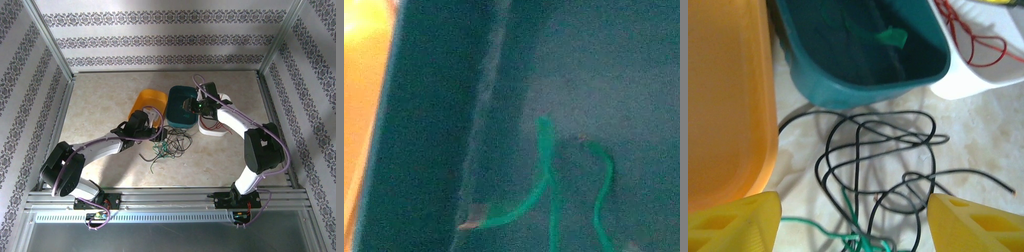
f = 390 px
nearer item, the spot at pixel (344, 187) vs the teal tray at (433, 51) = the teal tray at (433, 51)
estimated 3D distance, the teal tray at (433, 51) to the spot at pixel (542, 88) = 6.1 cm
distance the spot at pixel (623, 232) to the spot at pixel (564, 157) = 4.8 cm
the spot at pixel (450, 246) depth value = 22.4 cm
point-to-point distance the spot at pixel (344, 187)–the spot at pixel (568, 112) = 18.1 cm
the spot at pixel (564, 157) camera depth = 20.5 cm
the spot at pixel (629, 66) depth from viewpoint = 19.6 cm
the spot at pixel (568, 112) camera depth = 20.8 cm
